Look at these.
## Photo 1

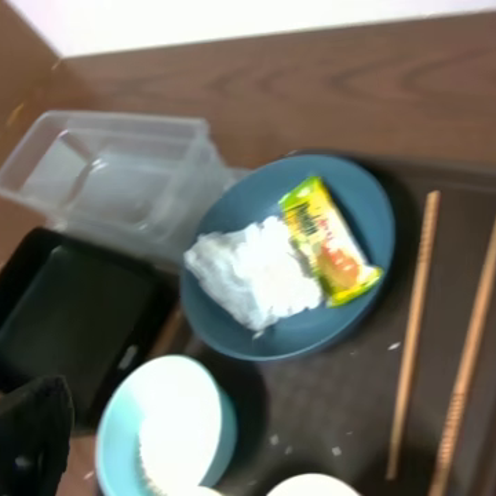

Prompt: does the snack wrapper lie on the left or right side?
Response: right

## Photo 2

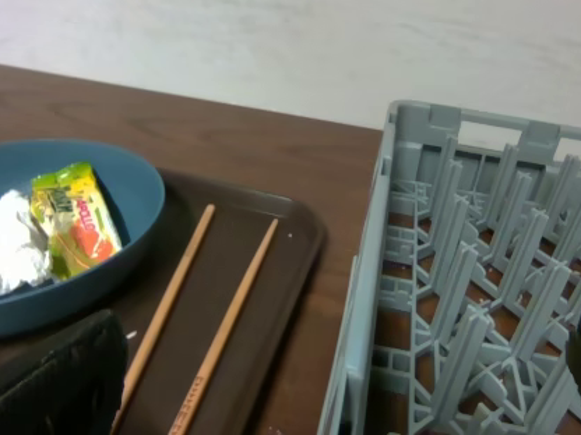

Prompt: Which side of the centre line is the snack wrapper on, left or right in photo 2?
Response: left

